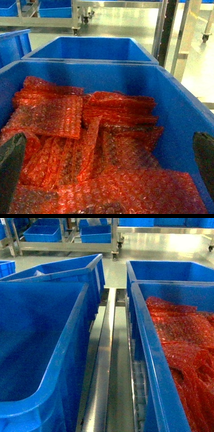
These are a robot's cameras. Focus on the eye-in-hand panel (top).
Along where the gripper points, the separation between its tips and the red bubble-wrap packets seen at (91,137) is 17.6 centimeters.
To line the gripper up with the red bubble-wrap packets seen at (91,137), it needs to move 0.8 centimeters left.
